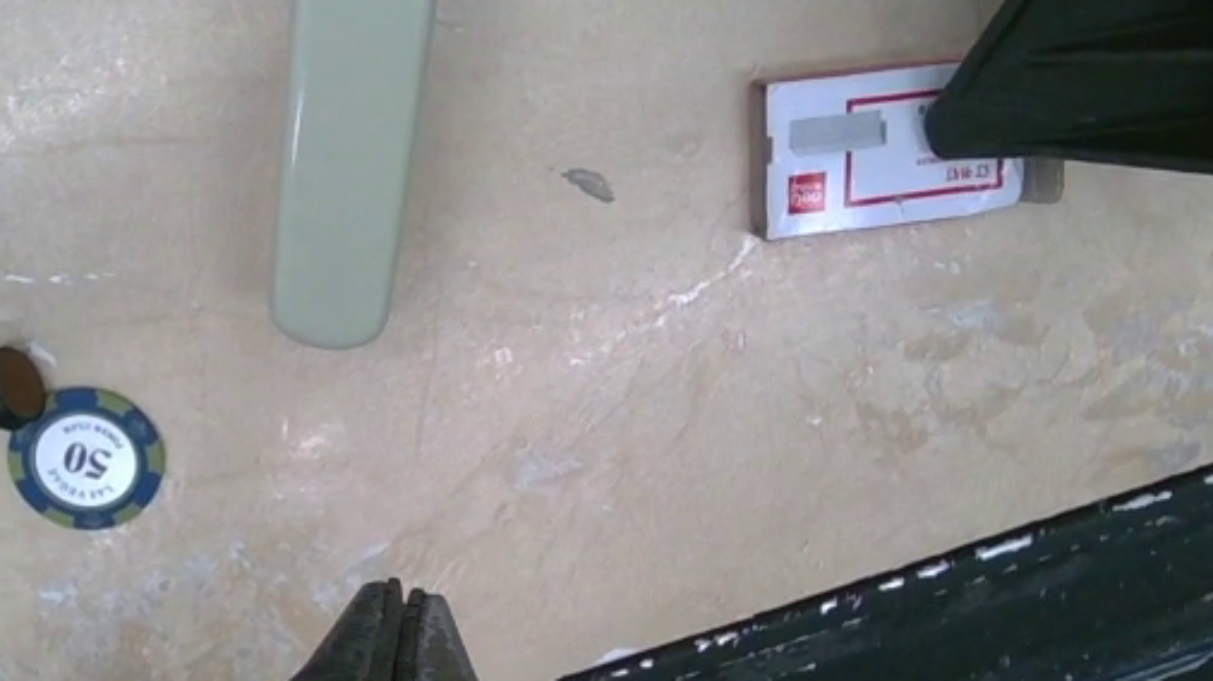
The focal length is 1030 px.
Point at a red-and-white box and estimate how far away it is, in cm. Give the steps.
Pixel: (857, 176)
Opposite edges: (874, 71), (892, 223)
Apparent size = √((892 - 874)² + (223 - 71)²) = 153 px
True size ≈ 3.8 cm
Depth = focal length × true size / apparent size = 1030 × 3.8 / 153 = 25.6 cm
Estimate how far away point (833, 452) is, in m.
0.30
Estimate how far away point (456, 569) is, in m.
0.30
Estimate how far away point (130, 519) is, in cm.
27.8
